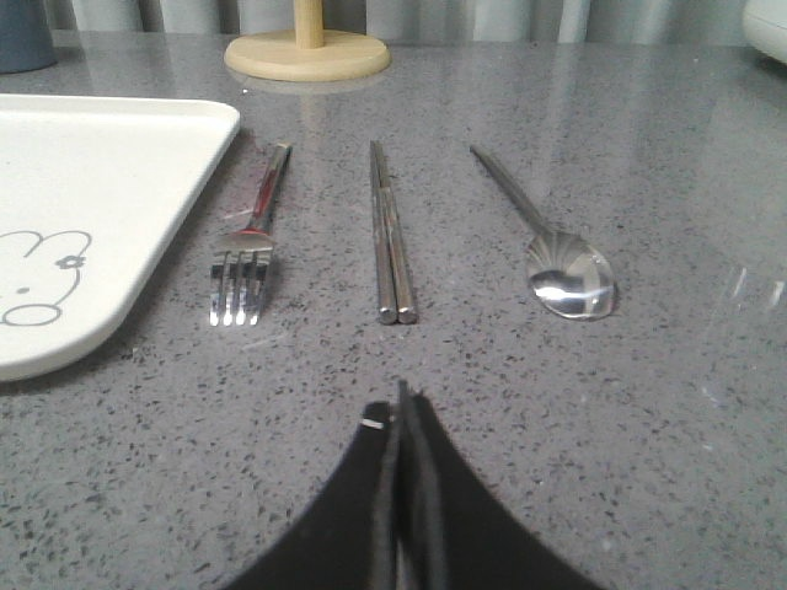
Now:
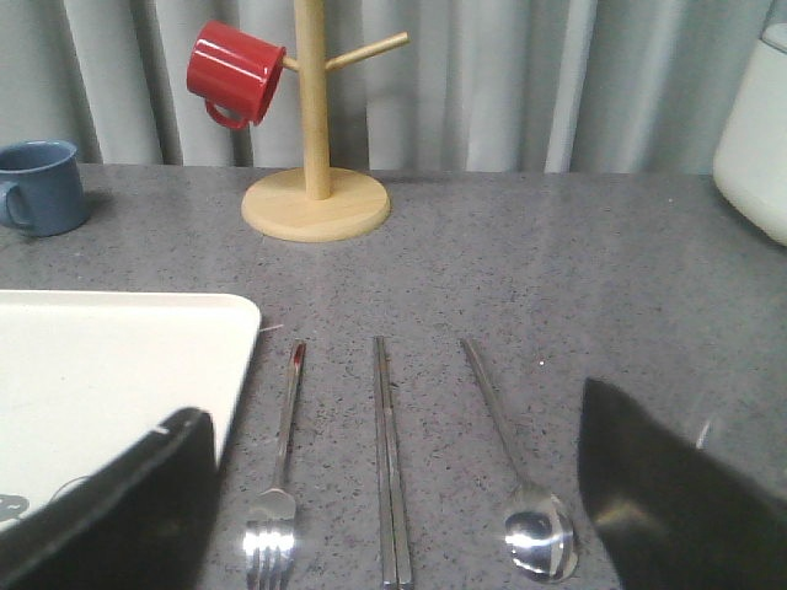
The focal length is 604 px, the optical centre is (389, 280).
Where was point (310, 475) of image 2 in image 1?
[294, 237]
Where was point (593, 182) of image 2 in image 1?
[611, 49]
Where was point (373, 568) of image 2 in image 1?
[367, 306]
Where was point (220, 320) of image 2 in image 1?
[195, 127]
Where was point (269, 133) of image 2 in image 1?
[259, 1]
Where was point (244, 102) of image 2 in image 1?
out of view
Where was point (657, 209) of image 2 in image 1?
[682, 66]
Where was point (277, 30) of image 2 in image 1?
out of view
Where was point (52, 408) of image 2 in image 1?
out of view
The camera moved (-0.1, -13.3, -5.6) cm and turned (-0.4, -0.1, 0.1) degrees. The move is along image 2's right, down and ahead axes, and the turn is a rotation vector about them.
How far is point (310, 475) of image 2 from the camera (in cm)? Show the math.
Match in image 1: (294, 237)
Lens distortion: small
Without the rotation = (294, 237) rotated by (0.4, 0.1, -0.1) degrees = (295, 233)
Disparity in y = 233 - 475 = -242 px
Pixels from centre = 233 - 280 = -47 px
Depth = (focal length * move down - pixels from centre * move ahead) / disparity = (604 * (-13.3) - (-47) * (-5.6)) / (-242) = (-8033.2 - 263.2) / (-242) = -8296.4 / (-242) = 34.3 cm
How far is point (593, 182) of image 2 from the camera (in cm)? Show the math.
Match in image 1: (611, 49)
Lens distortion: small
Without the rotation = (611, 49) rotated by (0.4, 0.1, -0.1) degrees = (612, 44)
Disparity in y = 44 - 182 = -138 px
Pixels from centre = 44 - 280 = -236 px
Depth = (focal length * move down - pixels from centre * move ahead) / disparity = (604 * (-13.3) - (-236) * (-5.6)) / (-138) = (-8033.2 - 1321.6) / (-138) = -9354.8 / (-138) = 67.8 cm
